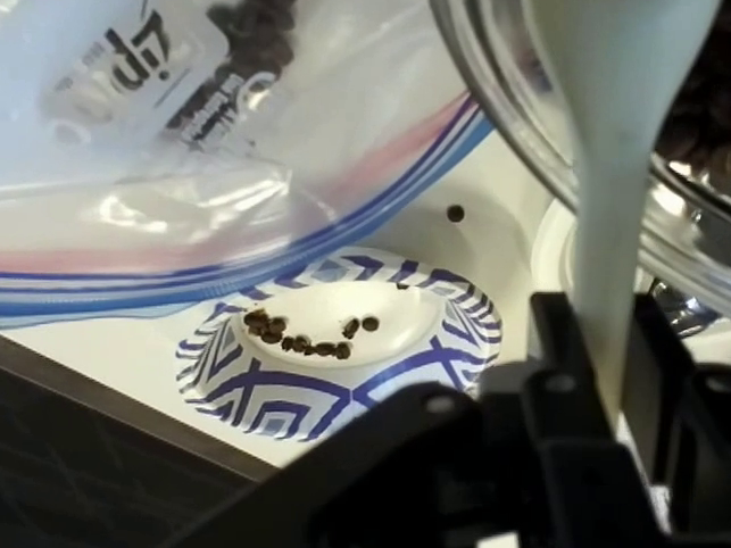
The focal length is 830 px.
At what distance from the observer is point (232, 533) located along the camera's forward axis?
9.5cm

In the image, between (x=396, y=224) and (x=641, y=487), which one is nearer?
(x=641, y=487)

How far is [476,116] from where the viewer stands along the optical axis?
0.268m

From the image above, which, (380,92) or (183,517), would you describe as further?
(183,517)

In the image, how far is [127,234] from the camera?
0.231 m

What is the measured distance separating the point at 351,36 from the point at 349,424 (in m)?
0.194

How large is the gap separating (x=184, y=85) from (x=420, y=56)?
0.297ft

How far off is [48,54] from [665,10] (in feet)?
0.447

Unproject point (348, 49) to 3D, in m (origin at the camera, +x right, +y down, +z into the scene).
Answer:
(-0.005, -0.077, 0.286)

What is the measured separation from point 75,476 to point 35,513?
0.281 m

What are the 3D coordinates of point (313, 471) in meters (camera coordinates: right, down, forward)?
(-0.006, 0.024, 0.105)

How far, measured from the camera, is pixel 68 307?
25.1cm

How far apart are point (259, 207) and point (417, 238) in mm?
160

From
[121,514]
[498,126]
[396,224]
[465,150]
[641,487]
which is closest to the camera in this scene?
[641,487]

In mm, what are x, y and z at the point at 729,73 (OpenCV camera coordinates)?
(80, -44, 177)

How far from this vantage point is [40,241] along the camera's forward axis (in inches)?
9.40

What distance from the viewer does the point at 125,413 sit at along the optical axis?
91.34 inches

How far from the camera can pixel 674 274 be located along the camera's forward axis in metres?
0.199

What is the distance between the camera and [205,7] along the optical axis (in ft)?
0.899

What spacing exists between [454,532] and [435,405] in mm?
20

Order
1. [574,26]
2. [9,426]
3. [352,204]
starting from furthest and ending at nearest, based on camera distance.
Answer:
[9,426]
[352,204]
[574,26]

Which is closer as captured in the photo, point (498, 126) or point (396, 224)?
point (498, 126)

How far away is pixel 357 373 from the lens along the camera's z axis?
1.476 ft
